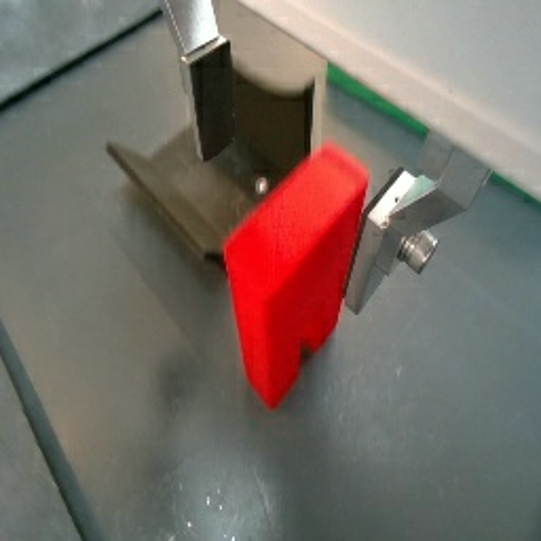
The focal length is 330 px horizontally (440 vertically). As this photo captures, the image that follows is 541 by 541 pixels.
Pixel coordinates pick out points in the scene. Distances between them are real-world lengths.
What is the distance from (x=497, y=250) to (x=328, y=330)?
0.139 meters

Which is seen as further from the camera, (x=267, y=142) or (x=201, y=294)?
(x=267, y=142)

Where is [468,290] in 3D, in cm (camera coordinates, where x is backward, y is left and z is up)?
(-22.6, -14.1, -1.0)

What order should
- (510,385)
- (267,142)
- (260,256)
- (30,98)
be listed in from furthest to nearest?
(30,98) → (267,142) → (510,385) → (260,256)

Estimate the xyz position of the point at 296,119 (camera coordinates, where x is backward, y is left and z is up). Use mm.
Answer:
(-232, -23, 80)

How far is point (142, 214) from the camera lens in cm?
27.0

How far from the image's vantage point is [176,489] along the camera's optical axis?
0.598 feet

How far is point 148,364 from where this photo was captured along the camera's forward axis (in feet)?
0.703

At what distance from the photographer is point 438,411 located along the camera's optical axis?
0.633ft

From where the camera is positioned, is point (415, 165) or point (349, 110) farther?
point (349, 110)

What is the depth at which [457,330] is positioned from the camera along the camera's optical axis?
21.4 cm

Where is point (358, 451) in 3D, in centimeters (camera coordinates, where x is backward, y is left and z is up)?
(-18.6, -5.3, -7.7)

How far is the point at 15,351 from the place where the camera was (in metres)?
0.222

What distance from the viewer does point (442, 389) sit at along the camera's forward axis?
0.198 meters

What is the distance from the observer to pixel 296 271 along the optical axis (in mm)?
125

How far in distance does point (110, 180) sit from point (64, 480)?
18.3cm

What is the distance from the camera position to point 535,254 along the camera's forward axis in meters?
0.236

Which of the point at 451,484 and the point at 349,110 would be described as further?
the point at 349,110

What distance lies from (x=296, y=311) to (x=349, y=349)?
0.264ft

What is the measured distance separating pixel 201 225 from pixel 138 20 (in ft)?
0.910

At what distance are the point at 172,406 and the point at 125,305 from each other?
0.069 metres

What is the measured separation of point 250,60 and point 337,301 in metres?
0.257

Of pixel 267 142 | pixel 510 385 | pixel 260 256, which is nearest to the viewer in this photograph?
pixel 260 256
